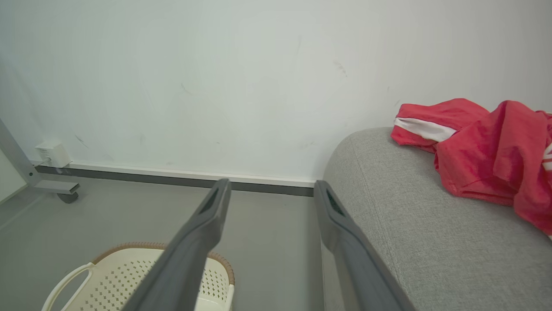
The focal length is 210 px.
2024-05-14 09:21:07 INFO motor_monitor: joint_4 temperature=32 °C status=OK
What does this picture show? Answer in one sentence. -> A gripper's two fingers reach into a room with a white wall, a grey upholstered piece of furniture with a red and white cloth on it, and a cream basket on the grey floor.
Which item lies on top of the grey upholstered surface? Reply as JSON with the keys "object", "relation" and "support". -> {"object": "red and white cloth", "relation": "on", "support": "grey upholstered surface"}
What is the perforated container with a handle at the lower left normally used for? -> It is normally used for holding and carrying things such as laundry.
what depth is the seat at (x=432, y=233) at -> About 8.5 inches.
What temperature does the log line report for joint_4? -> The log reports a temperature of 32 °C for joint_4.
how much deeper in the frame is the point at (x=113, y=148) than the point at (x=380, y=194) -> About 18.6 inches.
